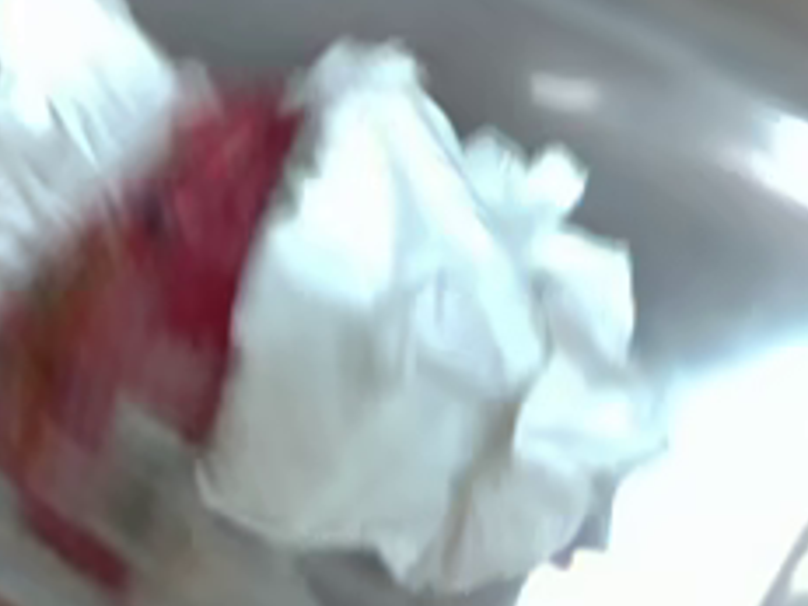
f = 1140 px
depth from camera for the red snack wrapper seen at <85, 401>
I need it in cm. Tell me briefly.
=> Along the camera's viewing axis, the red snack wrapper seen at <85, 401> is 28.8 centimeters out.
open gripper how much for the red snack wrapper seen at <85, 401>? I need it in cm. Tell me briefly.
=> The estimated width of the red snack wrapper seen at <85, 401> is 5.2 centimeters.
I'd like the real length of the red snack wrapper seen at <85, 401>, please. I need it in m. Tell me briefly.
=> Physically, the red snack wrapper seen at <85, 401> is about 0.128 meters in length.
